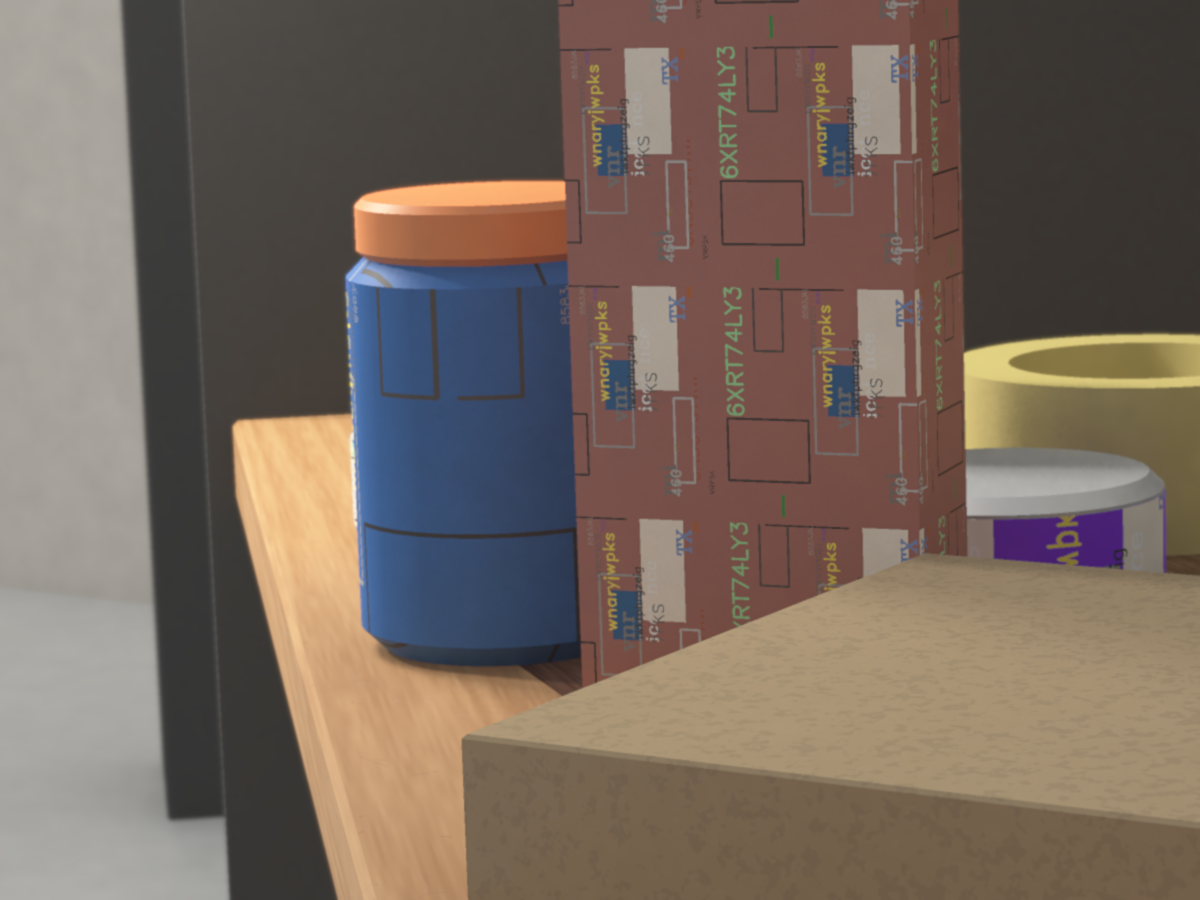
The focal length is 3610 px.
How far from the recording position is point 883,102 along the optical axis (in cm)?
78.8

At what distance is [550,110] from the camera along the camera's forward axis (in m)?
1.324

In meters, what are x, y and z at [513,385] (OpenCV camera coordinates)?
(-0.021, -0.016, 0.890)

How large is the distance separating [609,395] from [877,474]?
2.59 inches

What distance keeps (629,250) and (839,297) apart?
51 mm

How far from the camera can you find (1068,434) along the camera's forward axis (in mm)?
1019

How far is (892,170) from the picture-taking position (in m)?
0.790

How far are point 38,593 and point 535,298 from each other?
441.2cm

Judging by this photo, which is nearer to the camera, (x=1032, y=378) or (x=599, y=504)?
(x=599, y=504)

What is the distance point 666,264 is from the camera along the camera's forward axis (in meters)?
0.814

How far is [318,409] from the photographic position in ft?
4.361

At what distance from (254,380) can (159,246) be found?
100.37 inches

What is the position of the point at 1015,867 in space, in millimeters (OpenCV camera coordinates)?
(68, 68, 590)

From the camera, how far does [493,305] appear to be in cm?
88.6

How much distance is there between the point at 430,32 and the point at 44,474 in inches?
155.52

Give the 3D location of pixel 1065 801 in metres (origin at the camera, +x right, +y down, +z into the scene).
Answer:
(0.076, 0.057, 0.587)

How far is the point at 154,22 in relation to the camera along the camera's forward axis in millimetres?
3806

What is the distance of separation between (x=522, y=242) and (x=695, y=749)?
0.281 meters

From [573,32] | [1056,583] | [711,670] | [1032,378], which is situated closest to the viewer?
[711,670]

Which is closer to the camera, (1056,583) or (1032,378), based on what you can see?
(1056,583)

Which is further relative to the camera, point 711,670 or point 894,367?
point 894,367

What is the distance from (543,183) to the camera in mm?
941

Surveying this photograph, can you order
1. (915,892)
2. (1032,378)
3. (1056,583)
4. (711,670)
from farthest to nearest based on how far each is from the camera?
(1032,378) > (1056,583) > (711,670) > (915,892)
